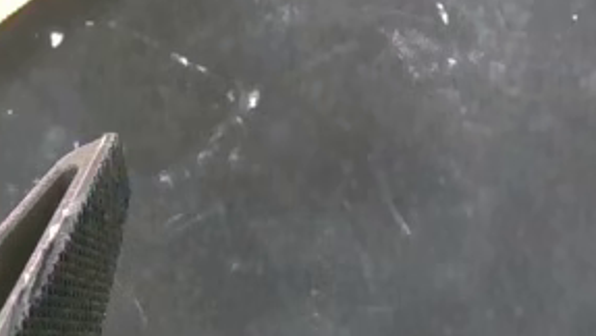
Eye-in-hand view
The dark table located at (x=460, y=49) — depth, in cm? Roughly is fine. 31 cm
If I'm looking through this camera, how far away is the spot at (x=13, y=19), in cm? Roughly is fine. 30 cm
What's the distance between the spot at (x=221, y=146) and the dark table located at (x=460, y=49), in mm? 121 mm
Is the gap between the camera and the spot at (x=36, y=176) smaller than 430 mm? Yes
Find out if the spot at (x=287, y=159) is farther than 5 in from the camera Yes
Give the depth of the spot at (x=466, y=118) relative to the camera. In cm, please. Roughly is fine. 30 cm
